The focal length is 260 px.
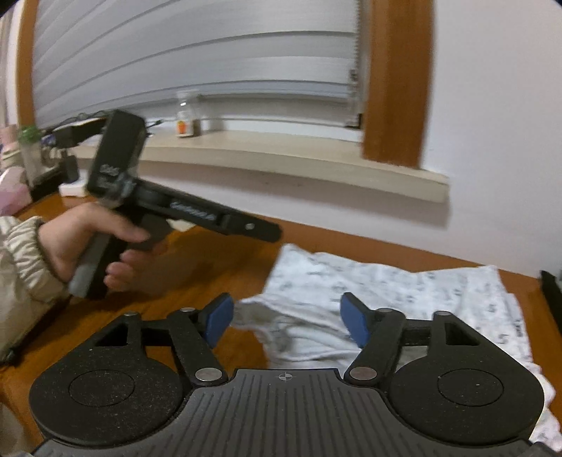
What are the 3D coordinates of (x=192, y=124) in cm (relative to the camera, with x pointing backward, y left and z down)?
(-40.4, 16.1, -18.6)

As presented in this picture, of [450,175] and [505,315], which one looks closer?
[505,315]

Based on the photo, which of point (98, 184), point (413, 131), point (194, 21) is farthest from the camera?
point (194, 21)

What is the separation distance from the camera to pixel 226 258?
0.977ft

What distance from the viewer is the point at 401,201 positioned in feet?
1.028

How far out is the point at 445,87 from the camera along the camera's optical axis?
0.231 meters

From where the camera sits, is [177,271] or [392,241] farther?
[392,241]

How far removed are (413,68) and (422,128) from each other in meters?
0.070

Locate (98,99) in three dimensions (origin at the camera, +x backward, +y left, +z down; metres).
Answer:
(-0.485, 0.482, -0.344)

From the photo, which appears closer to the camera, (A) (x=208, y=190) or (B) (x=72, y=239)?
(B) (x=72, y=239)

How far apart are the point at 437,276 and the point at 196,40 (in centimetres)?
51.0

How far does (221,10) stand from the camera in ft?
1.037

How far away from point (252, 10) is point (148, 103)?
0.943ft

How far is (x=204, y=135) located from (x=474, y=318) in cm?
45.6

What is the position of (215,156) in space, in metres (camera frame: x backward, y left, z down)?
(-0.324, 0.092, -0.100)

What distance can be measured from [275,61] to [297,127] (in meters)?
0.115

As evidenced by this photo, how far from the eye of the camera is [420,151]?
0.881ft

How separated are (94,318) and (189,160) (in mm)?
238

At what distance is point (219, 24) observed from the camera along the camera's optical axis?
33.1 centimetres

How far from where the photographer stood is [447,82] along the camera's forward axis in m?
0.227

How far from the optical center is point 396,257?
306 millimetres

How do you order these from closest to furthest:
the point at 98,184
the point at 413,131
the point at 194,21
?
the point at 98,184 → the point at 413,131 → the point at 194,21

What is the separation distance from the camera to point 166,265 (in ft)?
0.922
